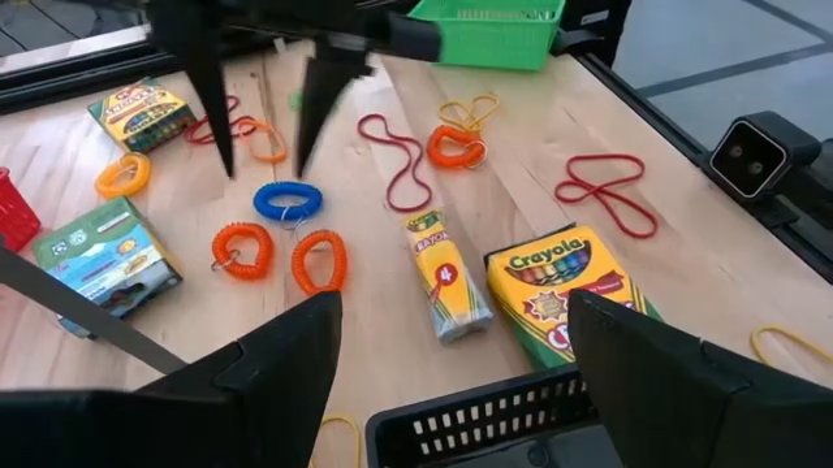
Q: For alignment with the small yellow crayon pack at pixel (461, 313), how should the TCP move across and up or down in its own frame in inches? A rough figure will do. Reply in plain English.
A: It needs 1 inch right and 3 inches down.
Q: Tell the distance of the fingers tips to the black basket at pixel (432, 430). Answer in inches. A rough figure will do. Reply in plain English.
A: Looks like 5 inches.
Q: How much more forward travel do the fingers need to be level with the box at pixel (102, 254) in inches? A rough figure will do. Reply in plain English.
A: 8 inches ahead.
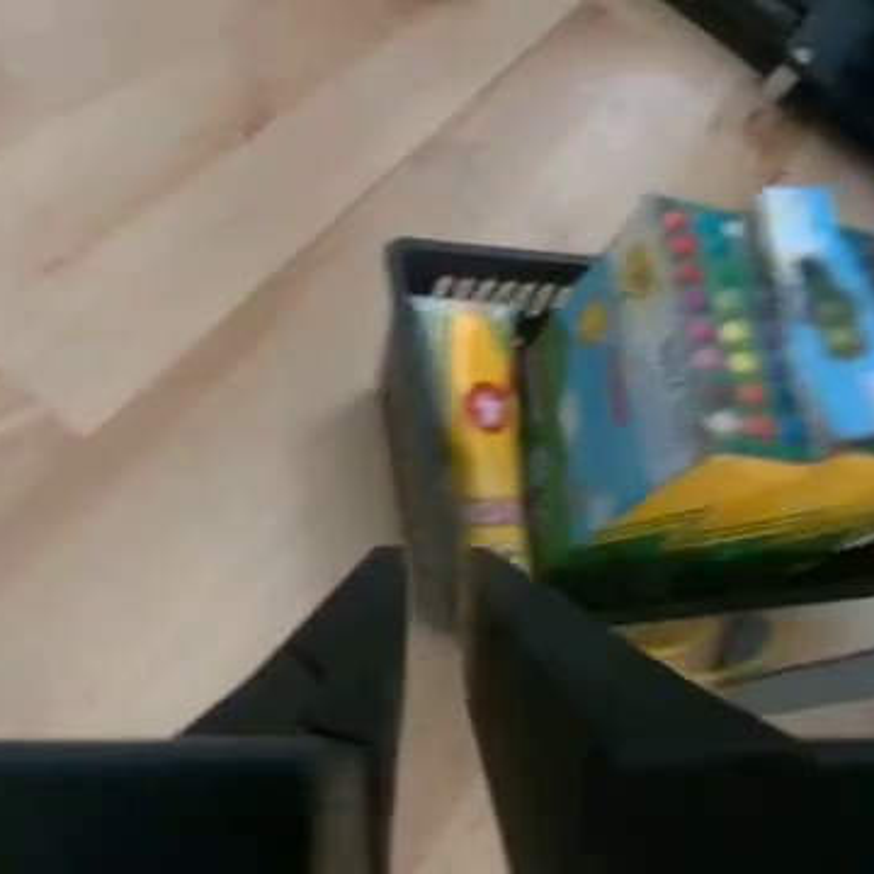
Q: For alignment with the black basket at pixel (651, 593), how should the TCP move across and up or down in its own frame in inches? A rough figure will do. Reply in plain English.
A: It needs 3 inches right and 3 inches down.
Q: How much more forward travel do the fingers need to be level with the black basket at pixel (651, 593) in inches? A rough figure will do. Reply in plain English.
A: 4 inches ahead.
